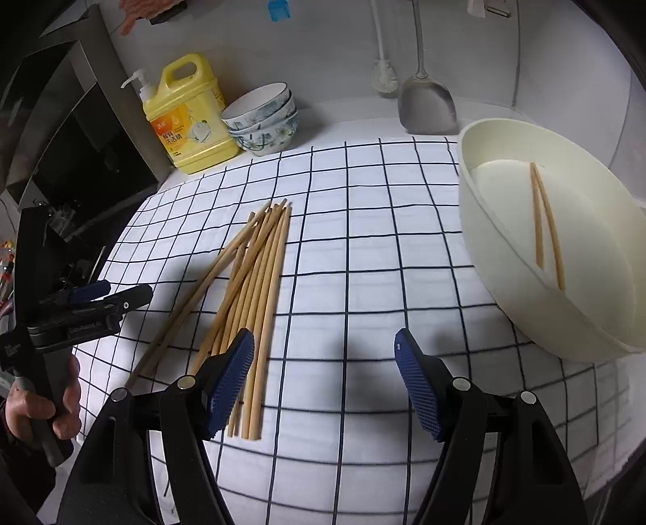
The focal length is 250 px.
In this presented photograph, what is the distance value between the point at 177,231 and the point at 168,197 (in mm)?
110

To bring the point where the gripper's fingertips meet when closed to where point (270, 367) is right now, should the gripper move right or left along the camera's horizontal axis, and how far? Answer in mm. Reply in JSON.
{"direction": "left", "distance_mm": 44}

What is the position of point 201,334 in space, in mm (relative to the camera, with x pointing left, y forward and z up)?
(117, 212, -56)

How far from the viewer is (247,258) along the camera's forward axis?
247 millimetres

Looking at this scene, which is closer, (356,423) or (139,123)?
(356,423)

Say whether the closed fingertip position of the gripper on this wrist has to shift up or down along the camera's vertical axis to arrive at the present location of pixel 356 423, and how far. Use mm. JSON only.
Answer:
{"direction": "down", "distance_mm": 67}

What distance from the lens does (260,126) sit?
0.306m

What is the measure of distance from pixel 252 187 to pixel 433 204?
9.25 inches

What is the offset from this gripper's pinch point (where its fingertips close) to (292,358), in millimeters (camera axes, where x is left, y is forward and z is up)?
(26, 58, -28)

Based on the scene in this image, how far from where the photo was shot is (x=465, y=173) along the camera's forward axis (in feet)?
0.495

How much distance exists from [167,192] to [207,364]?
0.419 metres

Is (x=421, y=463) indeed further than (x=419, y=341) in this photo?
No

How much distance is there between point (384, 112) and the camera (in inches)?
14.81

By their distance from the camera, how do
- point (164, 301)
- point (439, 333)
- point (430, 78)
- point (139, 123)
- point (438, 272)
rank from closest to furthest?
point (439, 333)
point (438, 272)
point (164, 301)
point (430, 78)
point (139, 123)

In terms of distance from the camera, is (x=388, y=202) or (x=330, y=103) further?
(x=330, y=103)

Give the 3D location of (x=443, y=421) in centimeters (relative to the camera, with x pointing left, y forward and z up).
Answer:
(-3.7, 6.0, -4.5)

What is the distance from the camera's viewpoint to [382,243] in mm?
229

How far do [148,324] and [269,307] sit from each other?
16.0 centimetres

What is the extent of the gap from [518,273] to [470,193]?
0.066 m

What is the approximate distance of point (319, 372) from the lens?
0.176 m

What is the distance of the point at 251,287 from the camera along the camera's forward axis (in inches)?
8.93

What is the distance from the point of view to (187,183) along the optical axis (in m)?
0.362

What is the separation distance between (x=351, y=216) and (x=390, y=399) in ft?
0.594

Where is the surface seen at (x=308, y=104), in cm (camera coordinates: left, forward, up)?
(2.9, 38.0, 31.5)

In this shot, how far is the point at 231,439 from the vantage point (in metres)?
0.155

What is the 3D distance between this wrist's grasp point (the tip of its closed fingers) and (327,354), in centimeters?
5.9

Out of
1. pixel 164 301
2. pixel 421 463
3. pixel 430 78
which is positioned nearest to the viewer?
pixel 421 463
